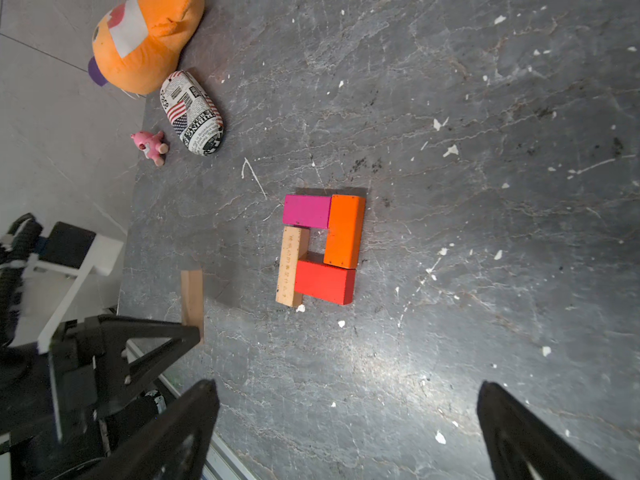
Operator: Do we move right or left to line up with the magenta brick seen at (x=305, y=209)? Format: JSON
Robot: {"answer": "left"}
Operator: Quick sanity check: is the orange brick seen at (x=348, y=207) closer than 6.9 centimetres to the end effector tips? Format: JSON
Robot: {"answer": false}
